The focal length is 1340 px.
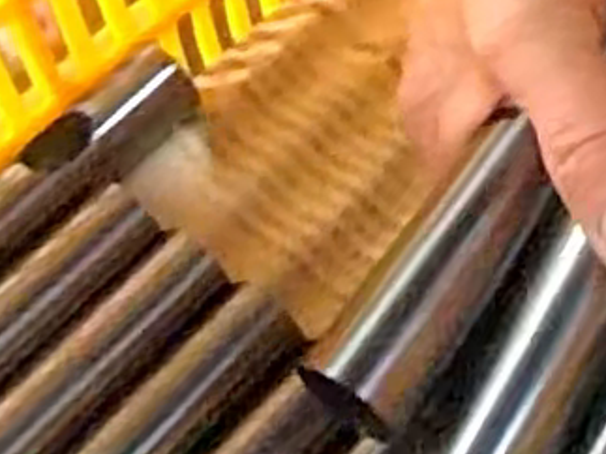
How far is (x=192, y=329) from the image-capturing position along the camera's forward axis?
14.27 inches

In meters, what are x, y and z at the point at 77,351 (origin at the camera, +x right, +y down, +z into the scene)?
(-0.060, 0.033, 0.364)

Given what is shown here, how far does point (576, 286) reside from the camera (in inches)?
10.99

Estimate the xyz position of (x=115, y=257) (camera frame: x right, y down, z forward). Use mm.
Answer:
(-52, 9, 377)

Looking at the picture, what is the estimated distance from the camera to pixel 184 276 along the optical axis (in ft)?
1.220

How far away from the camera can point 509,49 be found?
0.270m

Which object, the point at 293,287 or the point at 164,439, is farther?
the point at 293,287

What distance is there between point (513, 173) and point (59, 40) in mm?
160

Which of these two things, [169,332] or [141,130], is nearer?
[169,332]

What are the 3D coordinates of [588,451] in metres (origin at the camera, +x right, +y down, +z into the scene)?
(0.061, 0.048, 0.282)

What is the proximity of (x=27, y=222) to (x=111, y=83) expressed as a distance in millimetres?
51

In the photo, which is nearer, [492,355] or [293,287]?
[492,355]

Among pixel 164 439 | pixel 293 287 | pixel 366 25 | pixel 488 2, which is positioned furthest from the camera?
pixel 366 25

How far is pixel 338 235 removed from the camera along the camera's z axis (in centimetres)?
39.2

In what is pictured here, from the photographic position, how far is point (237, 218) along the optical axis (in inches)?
15.73

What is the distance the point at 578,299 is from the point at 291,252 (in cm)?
12.6

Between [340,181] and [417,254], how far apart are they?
119 mm

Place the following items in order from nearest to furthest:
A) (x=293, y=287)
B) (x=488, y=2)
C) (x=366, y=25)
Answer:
(x=488, y=2)
(x=293, y=287)
(x=366, y=25)

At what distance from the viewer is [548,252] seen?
282mm

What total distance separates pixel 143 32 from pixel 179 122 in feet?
0.104

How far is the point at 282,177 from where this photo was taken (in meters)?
0.408

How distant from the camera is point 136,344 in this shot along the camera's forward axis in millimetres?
363

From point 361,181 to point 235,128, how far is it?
4.6 cm
